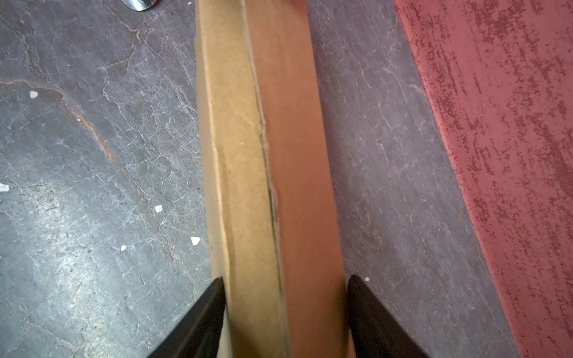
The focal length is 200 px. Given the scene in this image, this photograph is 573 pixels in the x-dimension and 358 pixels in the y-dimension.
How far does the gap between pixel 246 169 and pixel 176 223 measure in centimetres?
17.2

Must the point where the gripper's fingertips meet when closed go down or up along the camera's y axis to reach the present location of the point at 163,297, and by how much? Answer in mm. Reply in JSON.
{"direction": "down", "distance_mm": 64}

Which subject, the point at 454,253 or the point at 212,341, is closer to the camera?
the point at 212,341

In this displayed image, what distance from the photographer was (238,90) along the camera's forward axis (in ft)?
0.262

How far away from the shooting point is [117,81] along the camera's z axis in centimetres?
20.9

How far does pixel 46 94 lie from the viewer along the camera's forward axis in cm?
18.6

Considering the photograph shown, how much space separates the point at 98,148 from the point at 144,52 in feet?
0.357

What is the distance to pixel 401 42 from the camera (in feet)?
1.293

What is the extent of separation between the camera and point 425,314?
1.067 ft

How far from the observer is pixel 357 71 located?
1.114 feet

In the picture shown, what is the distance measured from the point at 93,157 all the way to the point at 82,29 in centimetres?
12.5

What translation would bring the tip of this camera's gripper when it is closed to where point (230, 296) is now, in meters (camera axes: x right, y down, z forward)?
(-0.021, -0.007, -0.018)

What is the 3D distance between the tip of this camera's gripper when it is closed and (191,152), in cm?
18.4

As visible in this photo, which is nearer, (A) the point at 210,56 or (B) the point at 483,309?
(A) the point at 210,56

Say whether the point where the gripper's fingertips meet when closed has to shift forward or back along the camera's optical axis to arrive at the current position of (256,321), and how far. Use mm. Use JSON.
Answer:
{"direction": "back", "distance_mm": 18}

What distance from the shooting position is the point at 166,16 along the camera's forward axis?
235 millimetres

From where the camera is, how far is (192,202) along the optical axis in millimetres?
220

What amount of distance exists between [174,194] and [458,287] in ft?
1.605

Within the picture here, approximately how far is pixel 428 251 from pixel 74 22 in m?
0.552

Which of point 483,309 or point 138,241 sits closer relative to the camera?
point 138,241

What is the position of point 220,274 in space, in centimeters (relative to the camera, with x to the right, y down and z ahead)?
(-2.8, 4.1, 8.9)

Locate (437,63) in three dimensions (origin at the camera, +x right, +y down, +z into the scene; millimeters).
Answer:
(307, -206, 396)

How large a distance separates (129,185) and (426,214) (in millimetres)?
442

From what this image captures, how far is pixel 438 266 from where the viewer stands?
351 millimetres

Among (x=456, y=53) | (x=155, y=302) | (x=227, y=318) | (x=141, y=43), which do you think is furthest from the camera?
(x=456, y=53)

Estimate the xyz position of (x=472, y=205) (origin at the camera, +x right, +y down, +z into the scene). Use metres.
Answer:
(0.397, 0.058, 0.419)

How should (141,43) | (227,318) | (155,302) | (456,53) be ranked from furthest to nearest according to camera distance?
(456,53), (141,43), (155,302), (227,318)
